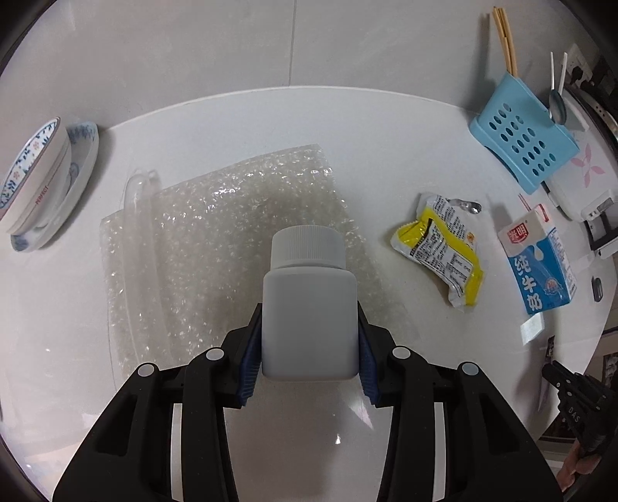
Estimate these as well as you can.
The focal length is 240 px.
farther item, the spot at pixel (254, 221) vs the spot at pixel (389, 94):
spot at pixel (389, 94)
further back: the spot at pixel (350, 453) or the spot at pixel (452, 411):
spot at pixel (350, 453)
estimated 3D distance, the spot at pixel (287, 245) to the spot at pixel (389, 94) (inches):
12
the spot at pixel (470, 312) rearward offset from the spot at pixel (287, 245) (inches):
3
